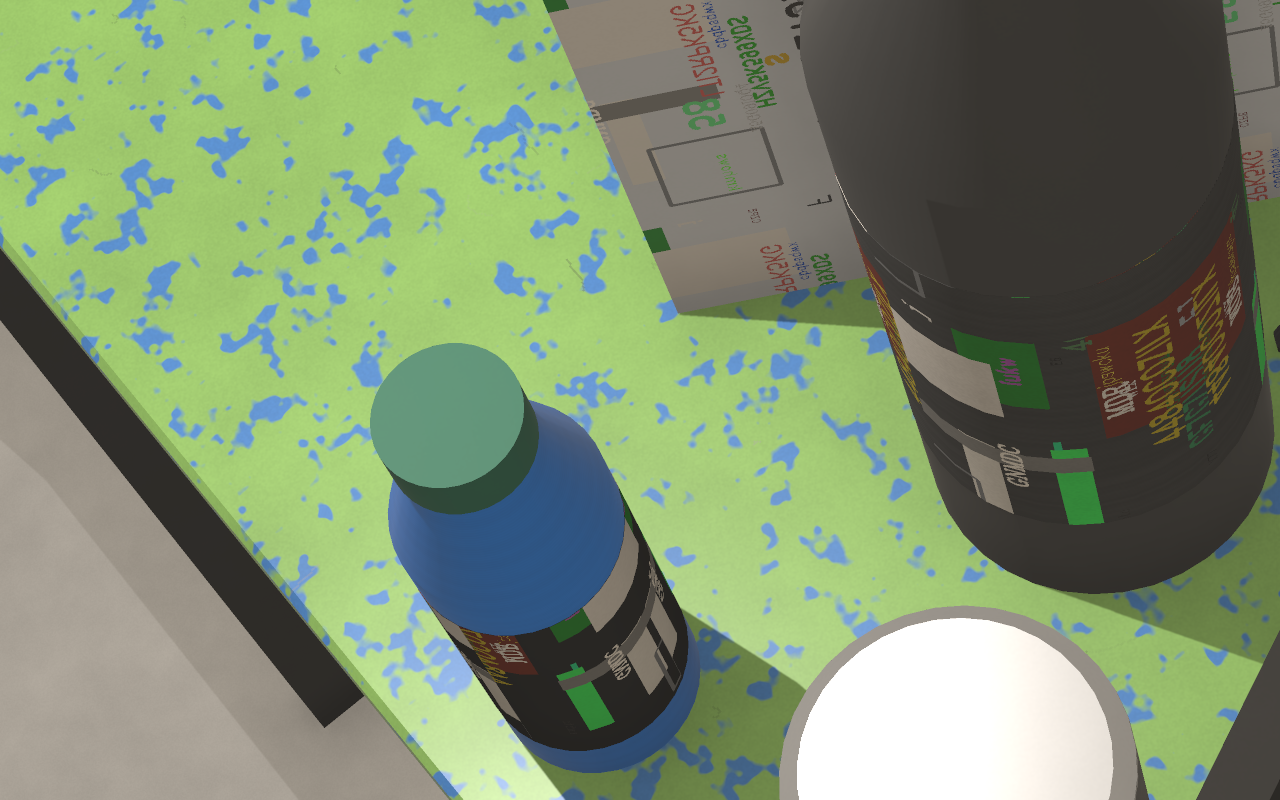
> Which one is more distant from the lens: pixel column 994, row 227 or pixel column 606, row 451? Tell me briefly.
The farther one is pixel column 606, row 451.
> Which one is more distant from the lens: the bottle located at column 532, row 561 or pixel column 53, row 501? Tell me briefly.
The farther one is pixel column 53, row 501.
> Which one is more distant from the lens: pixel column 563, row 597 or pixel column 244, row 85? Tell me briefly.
The farther one is pixel column 244, row 85.
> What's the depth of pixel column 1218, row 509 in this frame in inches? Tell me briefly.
Depth: 33.1 inches.
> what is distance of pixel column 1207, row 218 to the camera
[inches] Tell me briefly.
About 28.8 inches from the camera.
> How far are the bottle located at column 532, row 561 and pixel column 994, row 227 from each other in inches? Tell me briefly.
Just about 4.9 inches.
